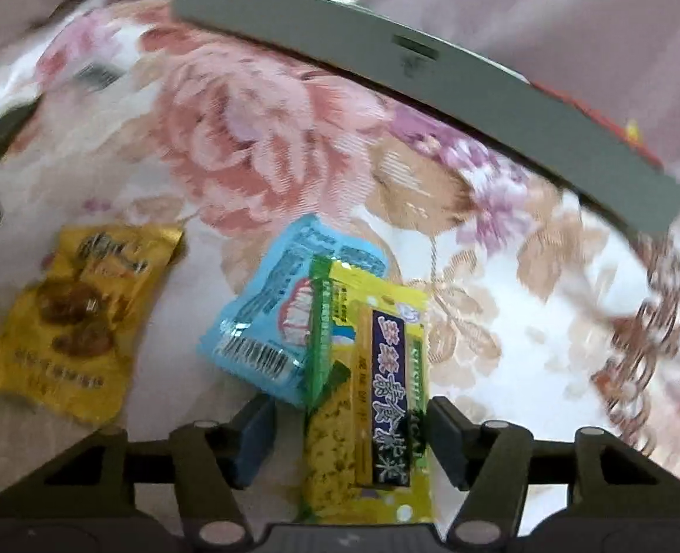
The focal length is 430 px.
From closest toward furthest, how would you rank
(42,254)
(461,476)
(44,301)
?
(461,476), (44,301), (42,254)

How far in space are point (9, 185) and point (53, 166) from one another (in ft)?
0.100

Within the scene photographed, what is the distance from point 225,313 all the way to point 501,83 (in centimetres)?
16.9

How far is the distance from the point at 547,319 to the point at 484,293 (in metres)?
0.041

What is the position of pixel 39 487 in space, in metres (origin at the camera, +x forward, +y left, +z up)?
(0.056, 0.053, -0.036)

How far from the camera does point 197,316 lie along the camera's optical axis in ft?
0.559

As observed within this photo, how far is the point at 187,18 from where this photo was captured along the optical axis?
0.250 metres

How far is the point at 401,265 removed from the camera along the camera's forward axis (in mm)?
219

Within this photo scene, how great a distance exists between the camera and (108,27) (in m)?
0.246

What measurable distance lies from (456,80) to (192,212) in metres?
0.151

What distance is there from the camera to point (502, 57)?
0.418 meters

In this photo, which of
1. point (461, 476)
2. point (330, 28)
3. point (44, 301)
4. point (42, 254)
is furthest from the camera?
point (330, 28)

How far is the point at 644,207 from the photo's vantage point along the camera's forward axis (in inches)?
7.38

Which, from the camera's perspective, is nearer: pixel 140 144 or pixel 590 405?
pixel 590 405

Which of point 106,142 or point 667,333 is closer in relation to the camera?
point 667,333

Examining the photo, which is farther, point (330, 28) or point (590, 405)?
point (330, 28)

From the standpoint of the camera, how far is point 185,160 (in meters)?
0.231

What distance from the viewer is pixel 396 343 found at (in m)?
0.149

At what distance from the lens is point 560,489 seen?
0.150 metres

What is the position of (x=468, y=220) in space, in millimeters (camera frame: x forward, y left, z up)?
(216, -66, 29)

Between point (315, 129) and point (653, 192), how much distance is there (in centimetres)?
18.3

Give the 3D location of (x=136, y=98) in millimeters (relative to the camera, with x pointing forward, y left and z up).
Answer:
(242, 131, 116)

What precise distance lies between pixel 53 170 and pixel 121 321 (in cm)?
12.7
